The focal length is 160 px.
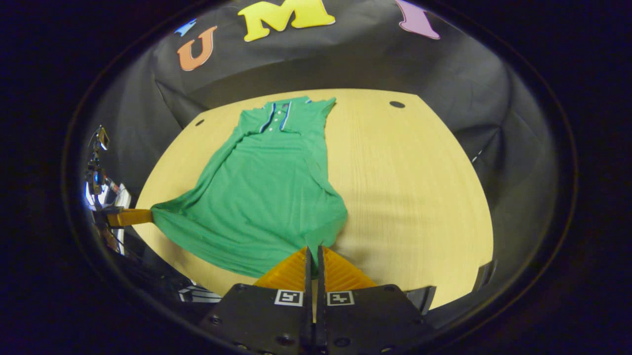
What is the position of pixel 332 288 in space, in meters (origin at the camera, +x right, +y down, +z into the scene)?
(0.010, 0.074, 0.075)

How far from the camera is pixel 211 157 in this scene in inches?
13.17

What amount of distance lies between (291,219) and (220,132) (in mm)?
437

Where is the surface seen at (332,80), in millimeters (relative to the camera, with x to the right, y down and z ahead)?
(60, -445, 491)

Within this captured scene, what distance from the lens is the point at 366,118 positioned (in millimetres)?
388

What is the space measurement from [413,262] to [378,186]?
6.21 inches

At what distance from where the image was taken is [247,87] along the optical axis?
526 mm

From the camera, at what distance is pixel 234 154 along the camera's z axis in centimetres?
34.8

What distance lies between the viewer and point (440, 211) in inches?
8.29

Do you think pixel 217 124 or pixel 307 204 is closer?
pixel 307 204

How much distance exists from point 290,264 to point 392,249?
0.530 feet

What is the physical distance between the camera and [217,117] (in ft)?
1.766

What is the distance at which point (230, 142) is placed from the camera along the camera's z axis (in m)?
0.363

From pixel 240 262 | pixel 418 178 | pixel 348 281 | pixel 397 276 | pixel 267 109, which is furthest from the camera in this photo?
pixel 267 109

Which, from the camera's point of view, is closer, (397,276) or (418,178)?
(397,276)

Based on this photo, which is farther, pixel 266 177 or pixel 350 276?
pixel 266 177

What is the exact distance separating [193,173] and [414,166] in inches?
21.14

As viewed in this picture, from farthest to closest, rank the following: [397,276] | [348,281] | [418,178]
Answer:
1. [418,178]
2. [397,276]
3. [348,281]

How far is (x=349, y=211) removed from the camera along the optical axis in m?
0.239

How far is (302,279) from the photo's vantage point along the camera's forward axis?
0.286 feet

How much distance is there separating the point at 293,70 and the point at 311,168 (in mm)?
481

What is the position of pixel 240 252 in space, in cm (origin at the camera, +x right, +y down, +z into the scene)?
(-12.3, 12.8, 20.8)

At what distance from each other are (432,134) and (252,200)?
1.543 feet
